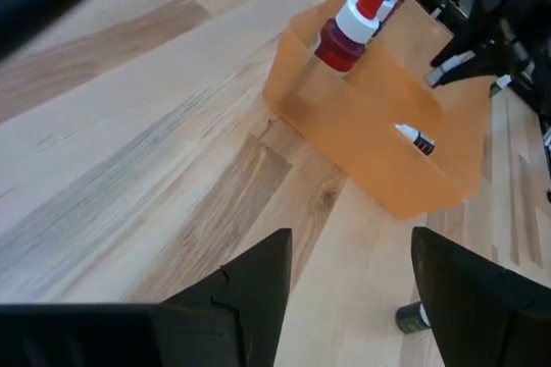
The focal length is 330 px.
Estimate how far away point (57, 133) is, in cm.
17.4
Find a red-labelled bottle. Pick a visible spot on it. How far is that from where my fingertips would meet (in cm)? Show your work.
Where the fingertips would meet: at (355, 244), depth ≈ 11.0 cm
Red-labelled bottle: at (348, 30), depth ≈ 21.5 cm
Forward = object depth − fingertip depth = 21.5 − 11.0 = 10.5 cm
Right of the fingertips ≈ 0.5 cm
Down from the fingertips ≈ -12.1 cm
Distance = √(forward² + right² + down²) = √(10.5² + 0.5² + (-12.1)²) = 16.0 cm
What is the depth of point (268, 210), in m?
0.222
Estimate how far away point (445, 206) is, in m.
0.247
